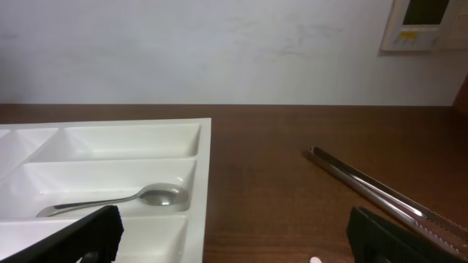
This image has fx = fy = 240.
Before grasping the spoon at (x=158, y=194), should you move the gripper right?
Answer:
no
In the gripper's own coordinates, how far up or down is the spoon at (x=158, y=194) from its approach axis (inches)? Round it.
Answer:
You'd move 6 inches down.
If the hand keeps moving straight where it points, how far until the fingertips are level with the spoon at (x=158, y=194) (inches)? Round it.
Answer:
Roughly 7 inches ahead of the tips.
